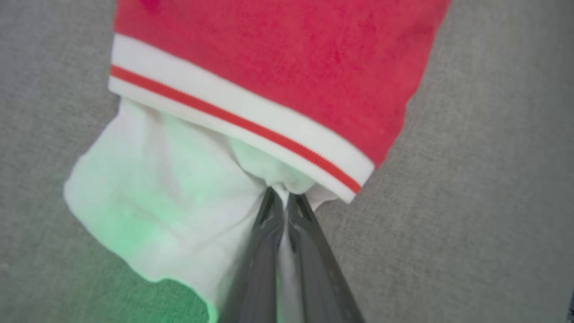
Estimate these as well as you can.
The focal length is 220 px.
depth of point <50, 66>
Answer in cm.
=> Approx. 9.6 cm.
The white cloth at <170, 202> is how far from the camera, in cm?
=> Approx. 8.6 cm.
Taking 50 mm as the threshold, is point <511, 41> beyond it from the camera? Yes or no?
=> Yes.
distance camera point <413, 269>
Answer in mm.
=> Approx. 99 mm.
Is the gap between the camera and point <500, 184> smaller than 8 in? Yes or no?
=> Yes.
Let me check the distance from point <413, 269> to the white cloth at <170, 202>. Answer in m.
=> Approx. 0.109 m.
